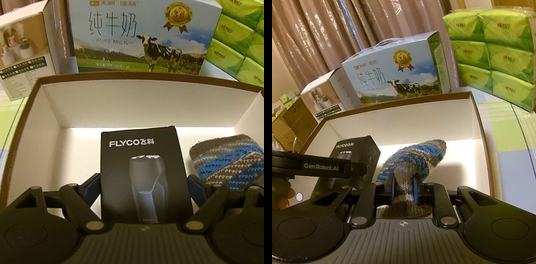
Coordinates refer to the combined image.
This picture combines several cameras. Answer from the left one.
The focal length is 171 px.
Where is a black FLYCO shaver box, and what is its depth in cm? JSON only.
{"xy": [143, 171], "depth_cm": 13.6}
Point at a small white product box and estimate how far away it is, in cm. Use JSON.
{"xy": [20, 56], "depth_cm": 22.8}
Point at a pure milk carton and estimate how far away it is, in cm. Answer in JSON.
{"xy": [143, 33], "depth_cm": 27.2}
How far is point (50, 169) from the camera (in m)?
0.222
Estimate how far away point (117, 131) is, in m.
0.157
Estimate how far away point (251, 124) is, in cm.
26.3
